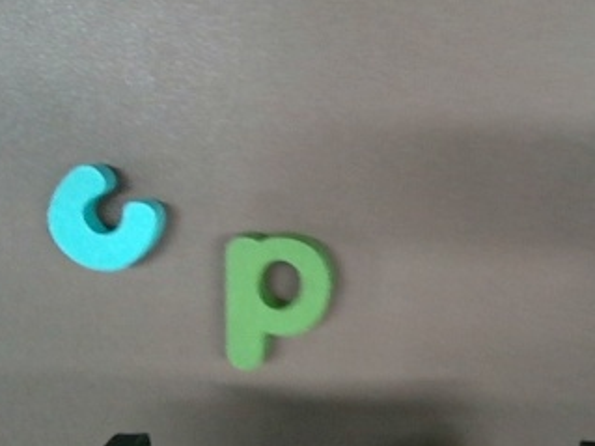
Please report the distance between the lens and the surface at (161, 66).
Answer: About 7.0 inches.
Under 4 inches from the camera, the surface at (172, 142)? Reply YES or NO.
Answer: NO.
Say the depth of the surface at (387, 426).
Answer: Depth: 7.3 inches.
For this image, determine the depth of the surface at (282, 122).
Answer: 6.9 inches.
